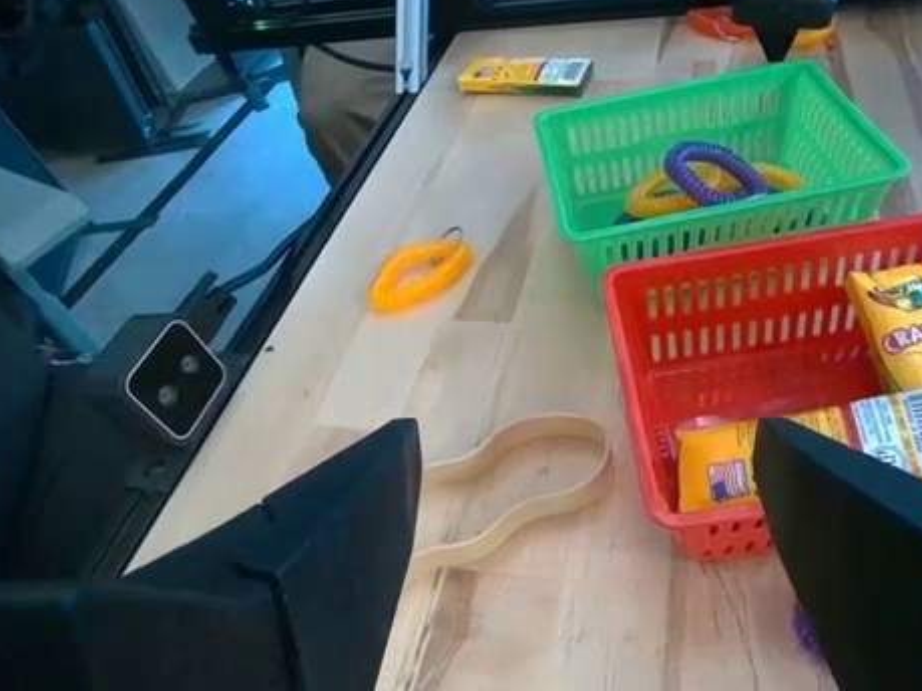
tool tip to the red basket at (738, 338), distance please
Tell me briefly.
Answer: The red basket at (738, 338) is located 19.0 centimetres from the end effector's fingertips.
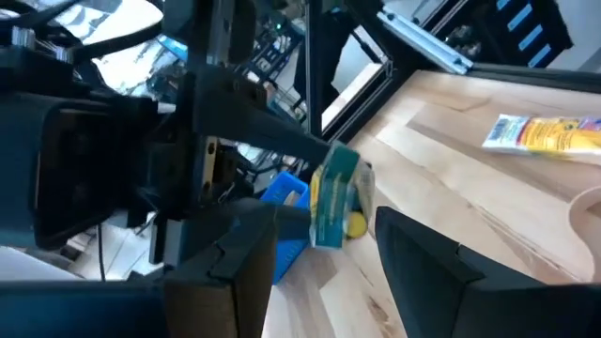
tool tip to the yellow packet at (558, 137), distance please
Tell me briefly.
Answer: The yellow packet at (558, 137) is located 22.3 centimetres from the end effector's fingertips.
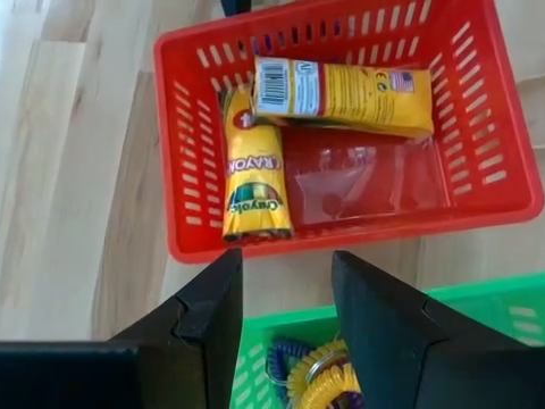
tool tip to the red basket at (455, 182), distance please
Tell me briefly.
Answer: The red basket at (455, 182) is located 12.7 centimetres from the end effector's fingertips.
